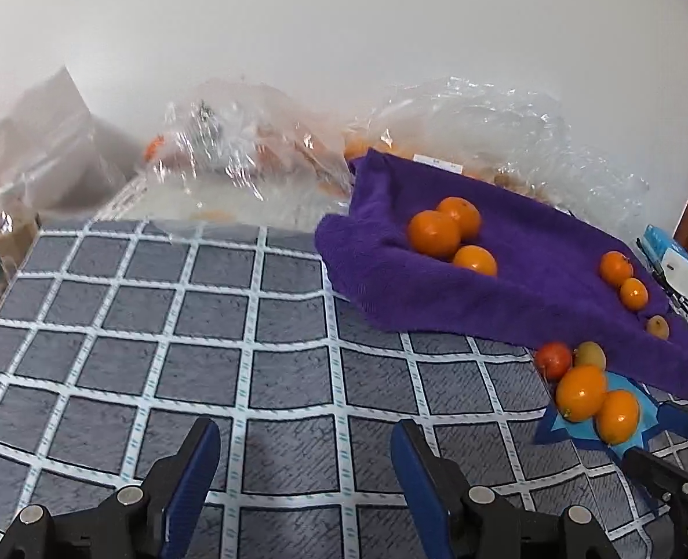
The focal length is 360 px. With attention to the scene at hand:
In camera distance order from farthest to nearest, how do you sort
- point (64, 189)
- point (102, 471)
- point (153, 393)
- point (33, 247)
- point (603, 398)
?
point (64, 189) → point (33, 247) → point (603, 398) → point (153, 393) → point (102, 471)

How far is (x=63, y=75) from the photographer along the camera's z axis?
0.881ft

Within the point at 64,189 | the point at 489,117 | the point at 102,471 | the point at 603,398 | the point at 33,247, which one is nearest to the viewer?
the point at 102,471

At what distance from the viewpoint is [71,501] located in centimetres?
8.3

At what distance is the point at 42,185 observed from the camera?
297 millimetres

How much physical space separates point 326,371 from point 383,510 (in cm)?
6.9

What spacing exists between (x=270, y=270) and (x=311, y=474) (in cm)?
12.8

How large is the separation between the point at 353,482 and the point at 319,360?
0.204 feet

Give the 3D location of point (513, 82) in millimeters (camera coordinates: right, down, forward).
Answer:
(245, -289, 413)

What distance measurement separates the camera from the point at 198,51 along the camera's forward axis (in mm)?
383

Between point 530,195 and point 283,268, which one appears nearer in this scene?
point 283,268

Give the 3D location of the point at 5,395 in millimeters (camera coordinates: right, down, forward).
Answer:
(-162, 48, 106)

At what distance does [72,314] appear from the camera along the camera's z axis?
156 mm

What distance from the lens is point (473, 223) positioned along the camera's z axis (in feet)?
0.927

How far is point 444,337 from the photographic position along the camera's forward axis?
0.199m

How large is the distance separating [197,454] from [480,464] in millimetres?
121

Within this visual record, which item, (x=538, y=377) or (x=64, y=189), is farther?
(x=64, y=189)

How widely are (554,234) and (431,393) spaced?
0.976 ft

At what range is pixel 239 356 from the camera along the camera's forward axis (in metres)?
0.161

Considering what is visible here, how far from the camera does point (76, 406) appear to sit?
0.117m

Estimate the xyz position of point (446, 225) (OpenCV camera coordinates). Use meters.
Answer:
(0.074, -0.040, 0.250)

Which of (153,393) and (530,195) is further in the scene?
(530,195)

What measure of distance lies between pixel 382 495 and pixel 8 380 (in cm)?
18.5
